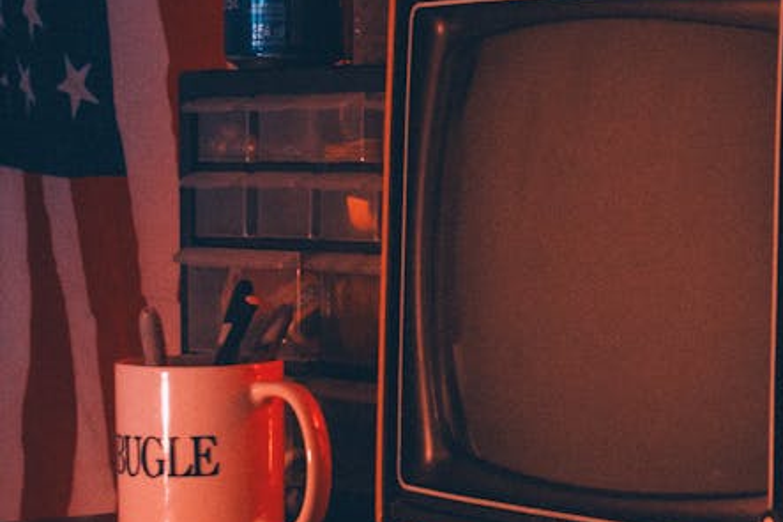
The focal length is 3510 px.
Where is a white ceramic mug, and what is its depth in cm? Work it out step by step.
Location: (212, 462)
Endpoints: (115, 457), (331, 466)
Size in the image = √((331 - 115)² + (466 - 457)²) = 216 px
Actual size ≈ 11.0 cm
Depth = focal length × actual size / size in the image = 3510 × 11.0 / 216 = 178.8 cm
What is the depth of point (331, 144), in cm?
197.7
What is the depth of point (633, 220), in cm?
160.7
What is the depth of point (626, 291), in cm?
160.8
